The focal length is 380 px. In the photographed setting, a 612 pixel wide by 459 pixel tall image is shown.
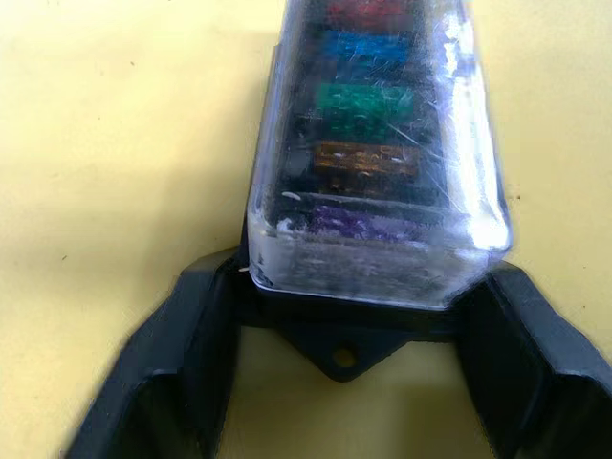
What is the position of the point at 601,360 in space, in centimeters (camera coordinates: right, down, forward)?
(4.6, 2.1, 5.6)

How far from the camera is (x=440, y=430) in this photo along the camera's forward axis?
78 millimetres

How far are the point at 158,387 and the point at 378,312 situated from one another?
0.134 ft

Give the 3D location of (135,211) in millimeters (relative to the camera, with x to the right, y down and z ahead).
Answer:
(-47, -4, 107)

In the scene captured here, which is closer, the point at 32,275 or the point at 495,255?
the point at 495,255

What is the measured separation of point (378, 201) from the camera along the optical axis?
0.061 m

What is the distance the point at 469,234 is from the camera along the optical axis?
0.193ft

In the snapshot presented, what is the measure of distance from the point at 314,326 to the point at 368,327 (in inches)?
0.44

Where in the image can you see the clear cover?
(377, 207)

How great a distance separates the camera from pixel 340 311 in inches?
2.91

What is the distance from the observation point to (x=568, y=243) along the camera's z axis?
9.9 cm

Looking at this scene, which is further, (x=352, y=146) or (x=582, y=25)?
(x=582, y=25)

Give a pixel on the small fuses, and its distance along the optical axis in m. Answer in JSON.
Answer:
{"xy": [369, 99], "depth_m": 0.073}

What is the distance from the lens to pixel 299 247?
0.061 m

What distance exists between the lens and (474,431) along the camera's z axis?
77mm

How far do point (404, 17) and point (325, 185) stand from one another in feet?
0.164

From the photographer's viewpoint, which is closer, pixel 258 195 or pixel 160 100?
pixel 258 195

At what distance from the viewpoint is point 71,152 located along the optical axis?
0.394ft

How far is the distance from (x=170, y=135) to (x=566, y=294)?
12.1 centimetres
